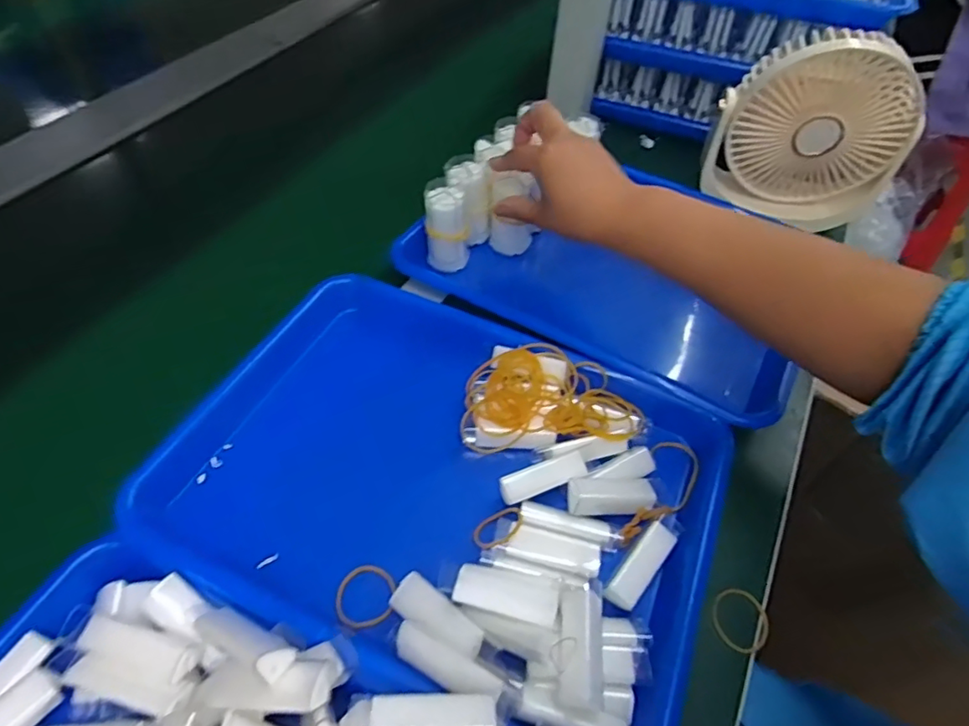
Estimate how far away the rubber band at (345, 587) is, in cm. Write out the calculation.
Endpoints: (364, 564), (364, 630)
Physical span ≈ 3.8 cm
Span in the image = 630 − 564 = 66 px
Focal length ≈ 570 px
Depth = focal length × physical span ÷ span in the image = 570 × 3.8 ÷ 66 = 32.8 cm
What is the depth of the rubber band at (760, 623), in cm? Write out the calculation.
Endpoints: (740, 588), (740, 653)
Physical span ≈ 3.9 cm
Span in the image = 653 − 588 = 65 px
Depth = focal length × physical span ÷ span in the image = 570 × 3.9 ÷ 65 = 34.2 cm
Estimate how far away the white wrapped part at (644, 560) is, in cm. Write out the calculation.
Endpoints: (666, 523), (613, 605)
Physical span ≈ 5.8 cm
Span in the image = √((666 − 613)² + (605 − 523)²) = 98 px
Depth = focal length × physical span ÷ span in the image = 570 × 5.8 ÷ 98 = 33.7 cm
